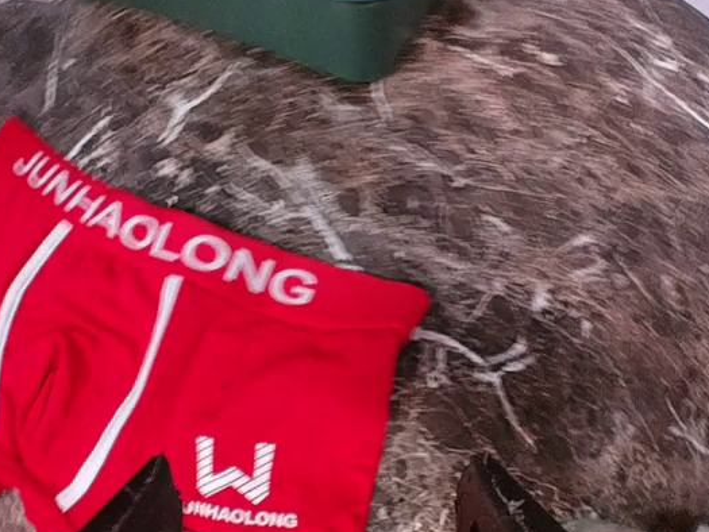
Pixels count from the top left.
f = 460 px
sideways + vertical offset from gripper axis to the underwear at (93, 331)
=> 0.123 m left, 0.045 m down.
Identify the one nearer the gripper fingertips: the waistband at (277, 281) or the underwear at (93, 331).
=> The waistband.
